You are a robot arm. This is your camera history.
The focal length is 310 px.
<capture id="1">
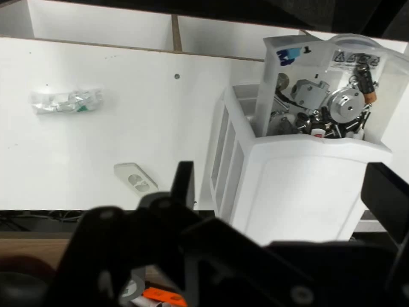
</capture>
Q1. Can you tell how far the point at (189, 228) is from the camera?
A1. About 9.4 cm.

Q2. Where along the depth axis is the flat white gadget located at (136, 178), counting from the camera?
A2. About 54.8 cm.

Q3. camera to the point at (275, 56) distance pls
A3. About 31.0 cm.

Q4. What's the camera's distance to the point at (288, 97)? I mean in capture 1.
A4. About 36.4 cm.

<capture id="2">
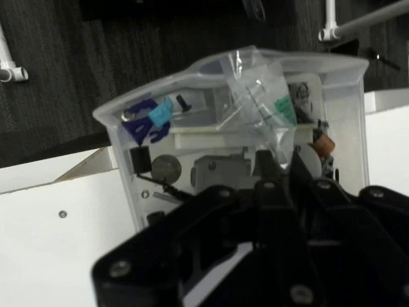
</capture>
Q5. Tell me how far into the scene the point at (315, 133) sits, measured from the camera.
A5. About 22.1 cm.

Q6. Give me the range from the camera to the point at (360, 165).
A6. About 20.5 cm.

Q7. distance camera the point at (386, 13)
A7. About 86.6 cm.

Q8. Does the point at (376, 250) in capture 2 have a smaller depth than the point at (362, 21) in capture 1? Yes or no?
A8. Yes.

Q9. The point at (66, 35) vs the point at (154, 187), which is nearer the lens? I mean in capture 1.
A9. The point at (154, 187).

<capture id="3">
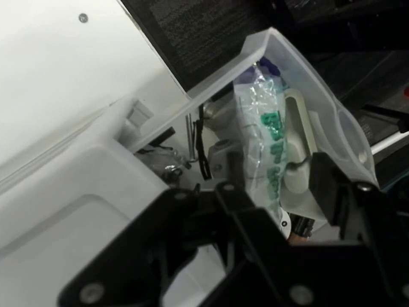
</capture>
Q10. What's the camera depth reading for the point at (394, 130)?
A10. About 124.3 cm.

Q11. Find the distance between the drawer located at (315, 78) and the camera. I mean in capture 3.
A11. About 16.4 cm.

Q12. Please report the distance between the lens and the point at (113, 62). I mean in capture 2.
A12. About 105.4 cm.

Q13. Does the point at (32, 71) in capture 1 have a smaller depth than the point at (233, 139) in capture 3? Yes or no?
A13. No.

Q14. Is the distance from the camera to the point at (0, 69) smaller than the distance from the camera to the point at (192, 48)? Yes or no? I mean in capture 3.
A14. Yes.

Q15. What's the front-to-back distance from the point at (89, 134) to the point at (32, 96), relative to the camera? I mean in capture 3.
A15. About 12.3 cm.

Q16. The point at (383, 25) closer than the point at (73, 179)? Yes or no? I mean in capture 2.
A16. No.

